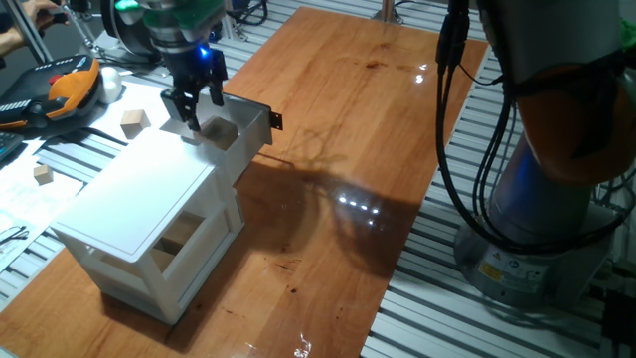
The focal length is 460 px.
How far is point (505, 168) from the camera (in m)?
0.697
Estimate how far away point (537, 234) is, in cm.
66.0
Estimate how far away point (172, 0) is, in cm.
62.2
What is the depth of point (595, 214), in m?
0.657
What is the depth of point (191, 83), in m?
0.752
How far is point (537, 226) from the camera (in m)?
0.657
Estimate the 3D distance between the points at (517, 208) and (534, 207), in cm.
2.3
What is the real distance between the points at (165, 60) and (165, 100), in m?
0.065
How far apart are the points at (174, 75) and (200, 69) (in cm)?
4.3
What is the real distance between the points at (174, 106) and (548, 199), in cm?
58.6
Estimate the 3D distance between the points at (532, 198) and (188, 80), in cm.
56.0
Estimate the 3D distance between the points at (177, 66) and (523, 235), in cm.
58.2
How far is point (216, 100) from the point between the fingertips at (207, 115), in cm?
3.5
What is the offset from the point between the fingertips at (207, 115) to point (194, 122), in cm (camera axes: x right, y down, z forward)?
-1.3, 1.8, -4.1
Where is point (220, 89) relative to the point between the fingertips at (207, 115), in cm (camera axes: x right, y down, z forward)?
2.4, -4.9, -0.3
